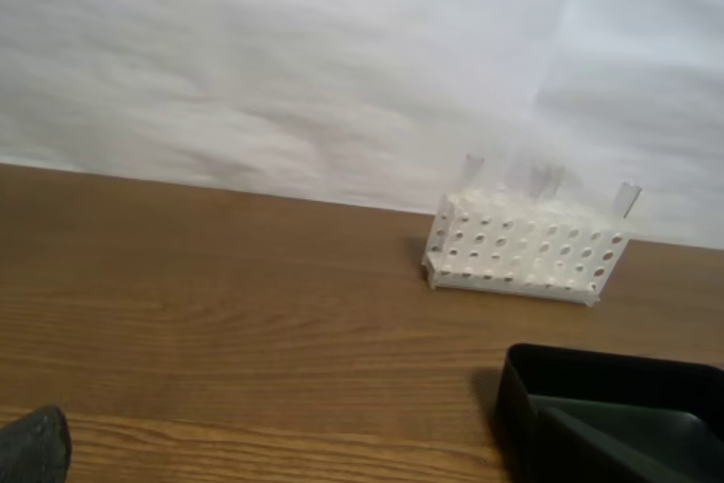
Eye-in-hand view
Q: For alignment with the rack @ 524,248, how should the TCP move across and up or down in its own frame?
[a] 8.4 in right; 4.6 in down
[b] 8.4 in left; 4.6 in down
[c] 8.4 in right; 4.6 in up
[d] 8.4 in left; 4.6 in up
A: [a] 8.4 in right; 4.6 in down
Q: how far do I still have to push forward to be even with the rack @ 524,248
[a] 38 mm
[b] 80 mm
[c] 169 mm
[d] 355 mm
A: [d] 355 mm
